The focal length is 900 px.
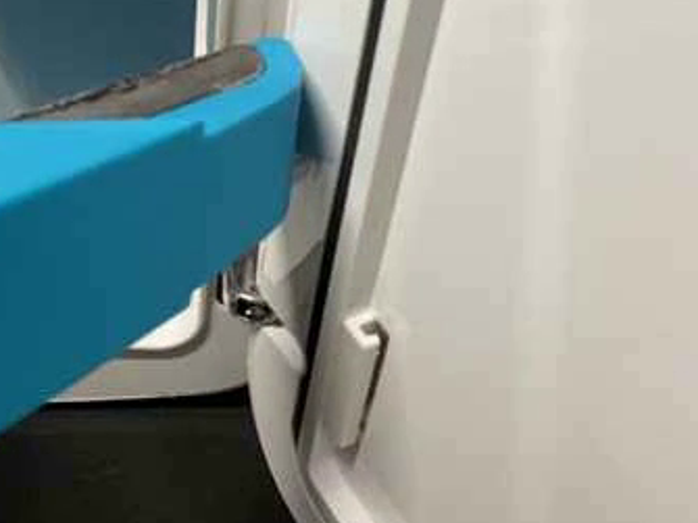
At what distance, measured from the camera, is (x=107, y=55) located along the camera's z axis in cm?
35.2

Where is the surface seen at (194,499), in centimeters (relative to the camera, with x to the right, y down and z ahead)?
(-4.1, 6.3, 24.7)

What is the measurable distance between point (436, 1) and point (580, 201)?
0.126 feet

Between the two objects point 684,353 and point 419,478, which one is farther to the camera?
point 419,478

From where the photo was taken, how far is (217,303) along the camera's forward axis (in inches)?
9.39

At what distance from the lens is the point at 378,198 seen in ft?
0.543

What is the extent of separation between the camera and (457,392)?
0.554 feet

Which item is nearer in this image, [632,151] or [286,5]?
[632,151]

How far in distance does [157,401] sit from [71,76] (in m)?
0.144

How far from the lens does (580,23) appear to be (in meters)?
0.120

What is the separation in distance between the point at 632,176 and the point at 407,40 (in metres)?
0.043

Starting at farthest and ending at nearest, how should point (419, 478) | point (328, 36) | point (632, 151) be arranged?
point (419, 478), point (328, 36), point (632, 151)

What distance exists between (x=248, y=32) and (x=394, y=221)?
53 millimetres

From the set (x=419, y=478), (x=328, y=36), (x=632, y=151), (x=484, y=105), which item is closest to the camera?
(x=632, y=151)

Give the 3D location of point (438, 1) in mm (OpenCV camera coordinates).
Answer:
(14, -41, 140)

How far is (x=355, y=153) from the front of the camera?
0.541 ft

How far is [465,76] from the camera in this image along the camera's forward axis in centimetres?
14.2

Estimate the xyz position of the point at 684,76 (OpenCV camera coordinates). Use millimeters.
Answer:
(40, -22, 109)

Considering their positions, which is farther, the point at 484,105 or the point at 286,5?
the point at 286,5

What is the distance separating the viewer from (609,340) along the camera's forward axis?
132 mm

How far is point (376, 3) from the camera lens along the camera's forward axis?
0.148m

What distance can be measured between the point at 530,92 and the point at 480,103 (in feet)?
0.037

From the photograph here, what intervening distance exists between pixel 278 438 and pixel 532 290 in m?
0.109
